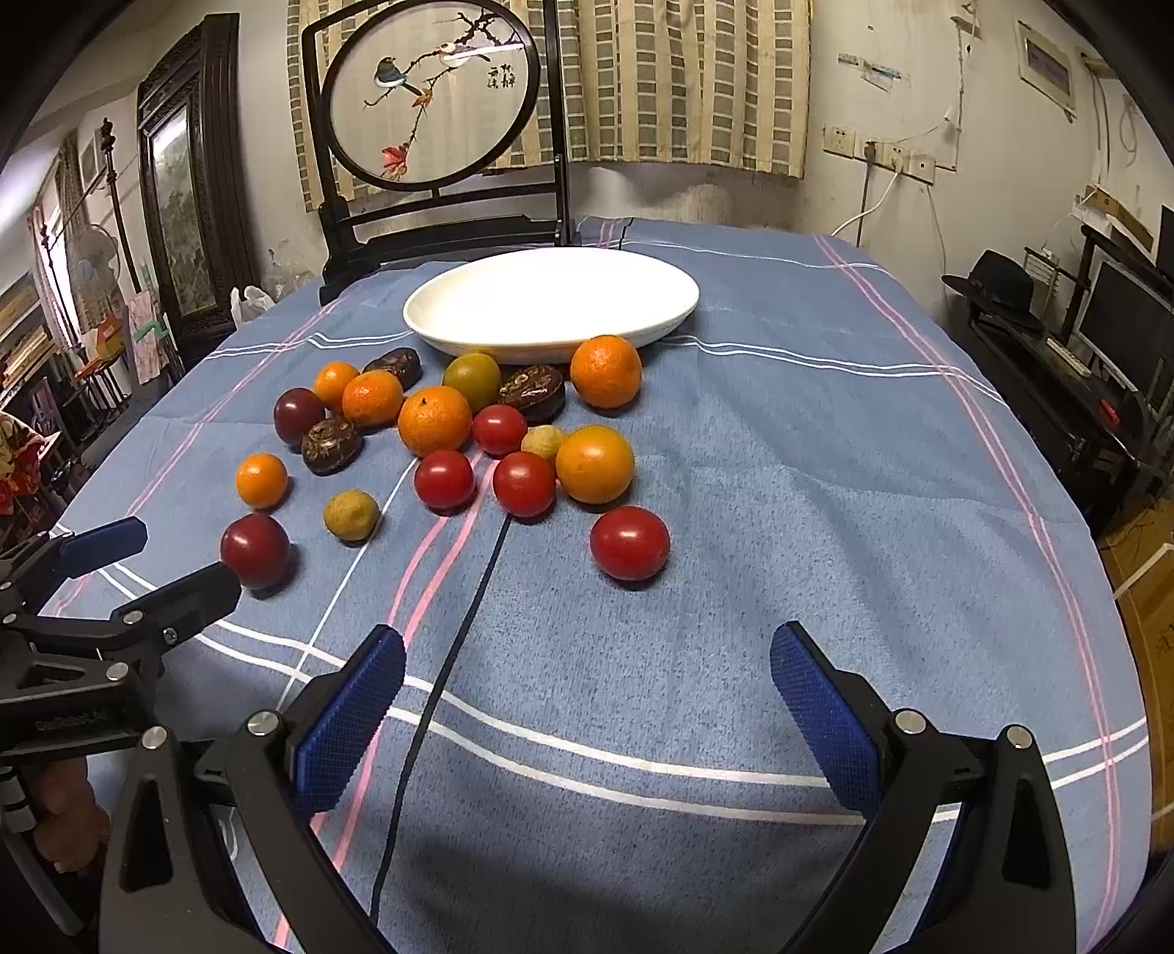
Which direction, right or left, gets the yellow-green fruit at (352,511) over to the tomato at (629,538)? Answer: right
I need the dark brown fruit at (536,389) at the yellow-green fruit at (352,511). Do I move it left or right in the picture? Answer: left
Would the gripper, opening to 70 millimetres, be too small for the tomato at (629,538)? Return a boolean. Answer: False
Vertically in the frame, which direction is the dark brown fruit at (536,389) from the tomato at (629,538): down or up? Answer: up
